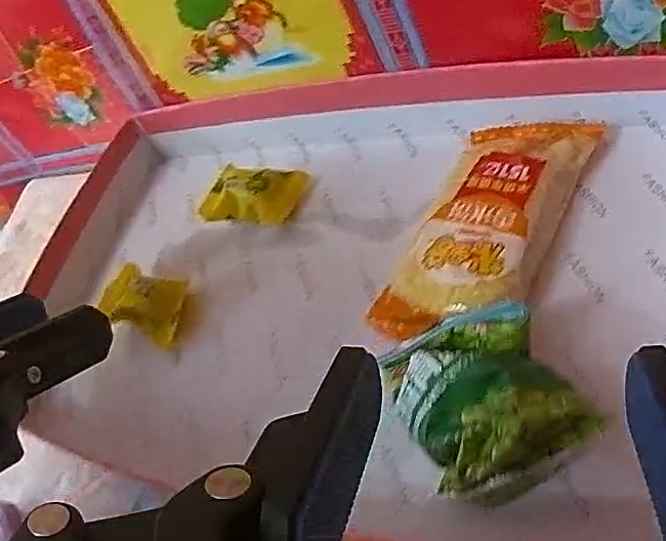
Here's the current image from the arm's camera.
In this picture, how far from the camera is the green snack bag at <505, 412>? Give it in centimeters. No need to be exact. 15
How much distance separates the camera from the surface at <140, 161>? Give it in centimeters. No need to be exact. 33
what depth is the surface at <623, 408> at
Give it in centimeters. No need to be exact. 16
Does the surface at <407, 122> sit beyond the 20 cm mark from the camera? yes
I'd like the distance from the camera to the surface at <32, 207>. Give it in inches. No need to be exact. 15
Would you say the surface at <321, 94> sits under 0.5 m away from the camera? yes
